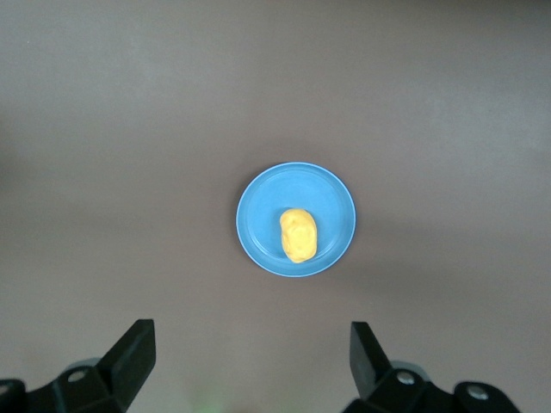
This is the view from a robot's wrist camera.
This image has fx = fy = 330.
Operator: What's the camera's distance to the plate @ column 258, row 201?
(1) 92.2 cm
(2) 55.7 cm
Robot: (2) 55.7 cm
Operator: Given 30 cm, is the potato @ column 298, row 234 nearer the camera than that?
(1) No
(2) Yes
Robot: (1) No
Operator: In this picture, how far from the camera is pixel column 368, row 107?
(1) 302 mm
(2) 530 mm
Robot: (2) 530 mm
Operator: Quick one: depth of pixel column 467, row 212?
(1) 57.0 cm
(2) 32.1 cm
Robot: (1) 57.0 cm
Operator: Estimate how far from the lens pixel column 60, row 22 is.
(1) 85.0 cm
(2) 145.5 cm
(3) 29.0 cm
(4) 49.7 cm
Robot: (4) 49.7 cm
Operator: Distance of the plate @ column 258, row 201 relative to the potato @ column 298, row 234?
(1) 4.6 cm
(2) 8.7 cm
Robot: (2) 8.7 cm
